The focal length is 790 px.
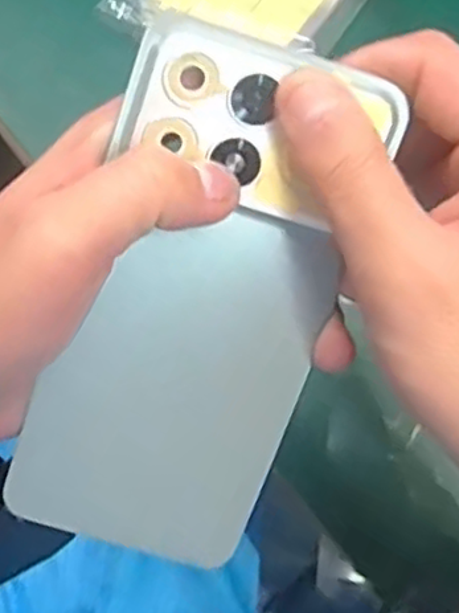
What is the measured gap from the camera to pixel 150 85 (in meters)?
0.198

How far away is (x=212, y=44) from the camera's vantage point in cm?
19.6

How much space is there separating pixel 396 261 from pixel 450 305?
0.015 meters

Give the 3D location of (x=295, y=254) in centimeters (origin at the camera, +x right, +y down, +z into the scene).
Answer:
(1.8, -1.5, 22.3)

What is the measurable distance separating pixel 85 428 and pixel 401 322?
10.5 centimetres

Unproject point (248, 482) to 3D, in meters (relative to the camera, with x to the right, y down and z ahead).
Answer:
(0.005, 0.052, 0.249)

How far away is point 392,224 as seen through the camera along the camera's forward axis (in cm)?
18.8

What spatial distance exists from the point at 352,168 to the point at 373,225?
14mm

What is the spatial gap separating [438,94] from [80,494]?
0.519ft

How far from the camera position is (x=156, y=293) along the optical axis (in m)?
0.229

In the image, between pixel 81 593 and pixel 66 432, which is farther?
pixel 81 593

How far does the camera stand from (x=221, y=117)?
20.2 cm

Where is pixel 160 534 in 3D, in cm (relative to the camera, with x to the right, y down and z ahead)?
(-2.2, 6.9, 25.5)

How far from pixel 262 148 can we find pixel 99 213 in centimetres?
5.1

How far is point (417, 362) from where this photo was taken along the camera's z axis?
0.631 ft

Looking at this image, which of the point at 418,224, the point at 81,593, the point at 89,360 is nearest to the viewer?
the point at 418,224

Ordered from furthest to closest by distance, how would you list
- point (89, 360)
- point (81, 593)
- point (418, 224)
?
point (81, 593) → point (89, 360) → point (418, 224)

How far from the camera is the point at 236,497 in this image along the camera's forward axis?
0.251 m

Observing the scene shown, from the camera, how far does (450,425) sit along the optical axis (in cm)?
19.8

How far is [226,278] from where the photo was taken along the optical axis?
22.9 cm

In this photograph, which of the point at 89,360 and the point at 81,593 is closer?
the point at 89,360

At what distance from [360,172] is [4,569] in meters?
0.186
